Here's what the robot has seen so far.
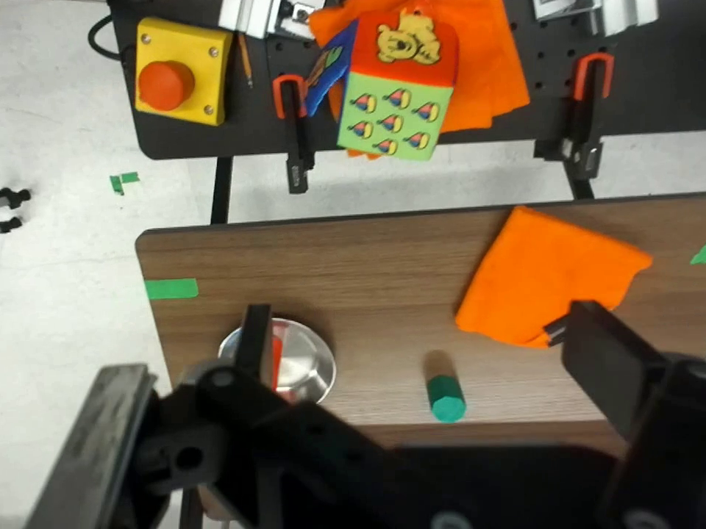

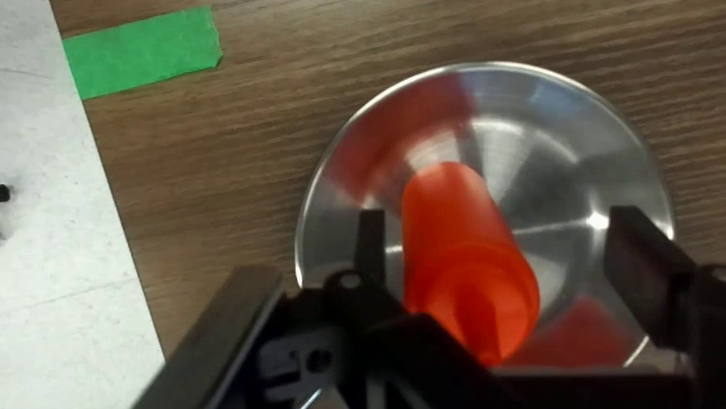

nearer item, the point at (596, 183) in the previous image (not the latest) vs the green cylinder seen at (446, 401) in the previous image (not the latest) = green cylinder seen at (446, 401) in the previous image (not the latest)
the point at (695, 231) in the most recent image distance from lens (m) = 0.234
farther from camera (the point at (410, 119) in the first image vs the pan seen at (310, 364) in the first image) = pan seen at (310, 364) in the first image
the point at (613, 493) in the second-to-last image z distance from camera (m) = 0.076
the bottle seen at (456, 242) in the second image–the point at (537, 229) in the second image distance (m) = 0.089
